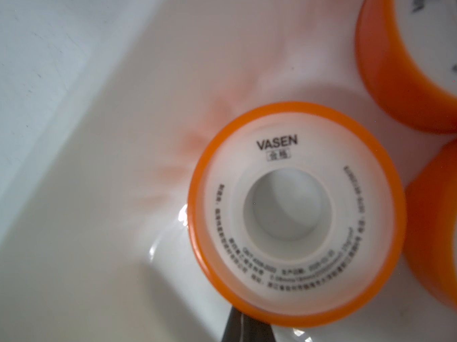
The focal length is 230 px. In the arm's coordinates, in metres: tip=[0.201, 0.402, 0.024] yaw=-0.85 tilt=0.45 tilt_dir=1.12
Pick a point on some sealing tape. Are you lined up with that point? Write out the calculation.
Sealing tape: at (296, 198)
Going straight down, the gripper lands at: (249, 295)
Offset right in the image ≈ 0.021 m
Offset up in the image ≈ 0.044 m
Image right, in the arm's axes = (cos(yaw), sin(yaw)) = (cos(-0.85), sin(-0.85)) = (0.660, -0.751)
Image up, in the arm's axes = (-sin(yaw), cos(yaw)) = (0.751, 0.660)
Move = offset right × image right + offset up × image up = 0.021 × (0.660, -0.751) + 0.044 × (0.751, 0.660) = (0.047, 0.013) m
New position = tip + move = (0.201, 0.402) + (0.047, 0.013) = (0.248, 0.415) m
Distance to move = √(0.047² + 0.013²) = 0.049 m
Lined up (within 0.02 m)? 0.049 ≥ 0.02, so no
